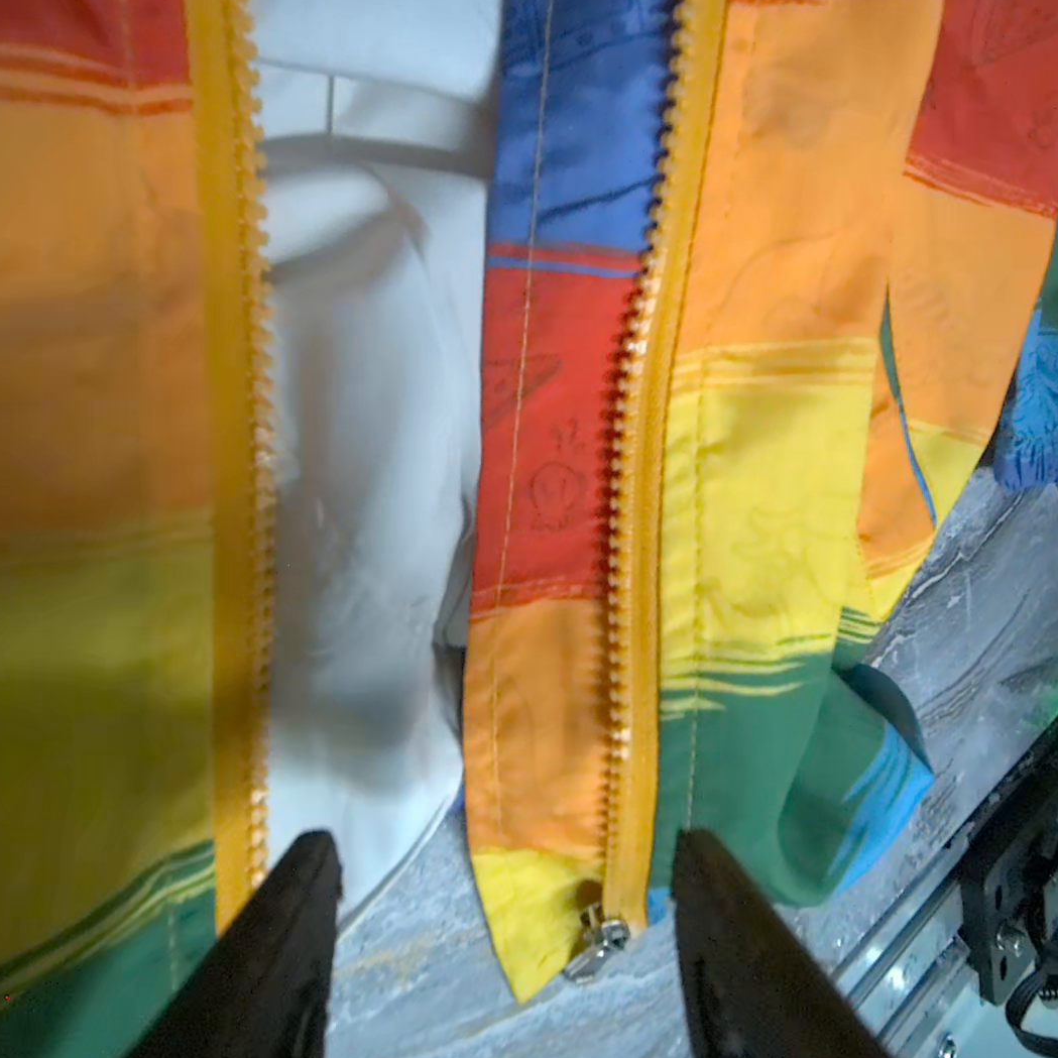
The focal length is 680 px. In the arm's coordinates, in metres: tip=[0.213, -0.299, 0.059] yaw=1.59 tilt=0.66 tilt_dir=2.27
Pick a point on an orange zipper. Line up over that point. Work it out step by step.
Orange zipper: at (227, 6)
Spot straight below the gripper: (403, 774)
Gap right in the picture ≈ -0.029 m
Gap up in the picture ≈ 0.112 m
Picture right, in the arm's axes = (cos(yaw), sin(yaw)) = (cos(1.59), sin(1.59)) = (-0.019, 1.000)
Picture up, in the arm's axes = (-sin(yaw), cos(yaw)) = (-1.000, -0.019)
Move = gap right × picture right + gap up × picture up = -0.029 × (-0.019, 1.000) + 0.112 × (-1.000, -0.019) = (-0.111, -0.031) m
Goal = tip + move = (0.213, -0.299) + (-0.111, -0.031) = (0.102, -0.330) m
Length of the move = √((-0.111)² + (-0.031)²) = 0.115 m
Already lined up (within 0.02 m)? 0.115 ≥ 0.02, so no
